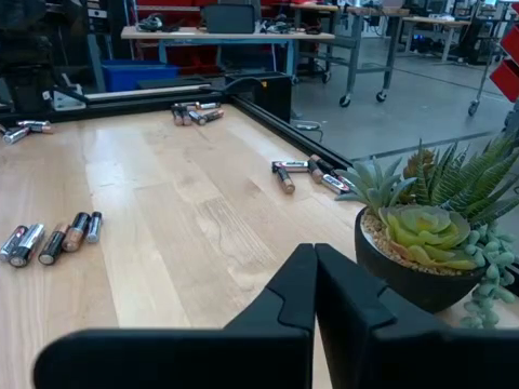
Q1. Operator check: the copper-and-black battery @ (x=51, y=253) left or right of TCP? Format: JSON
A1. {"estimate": "left"}

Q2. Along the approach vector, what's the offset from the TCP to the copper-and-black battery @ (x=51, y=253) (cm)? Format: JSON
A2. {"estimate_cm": 17.1}

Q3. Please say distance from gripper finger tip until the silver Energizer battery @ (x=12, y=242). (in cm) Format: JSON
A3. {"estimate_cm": 33.0}

